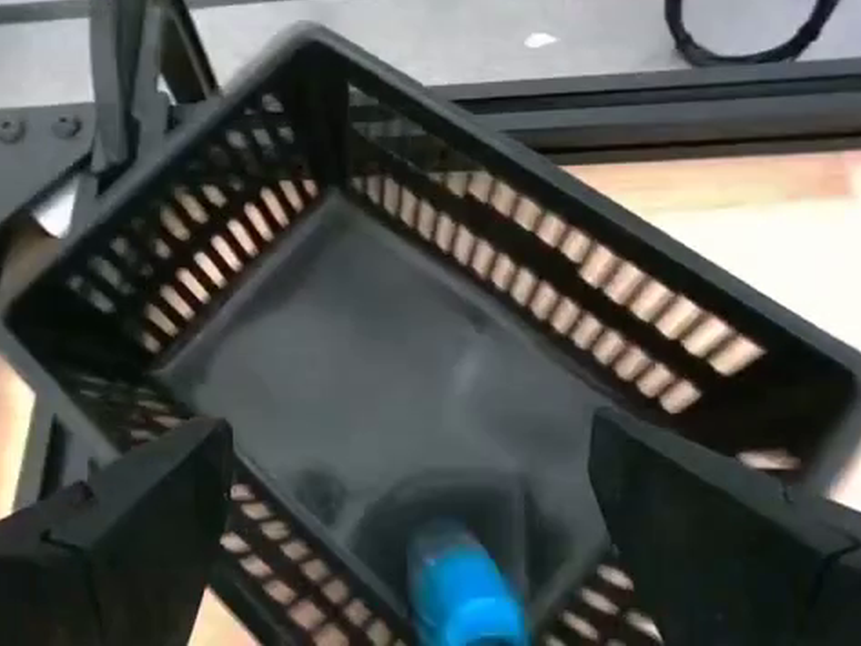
tip-to-black basket near (368, 302) offset: left 1 centimeter, up 0 centimeters, forward 7 centimeters
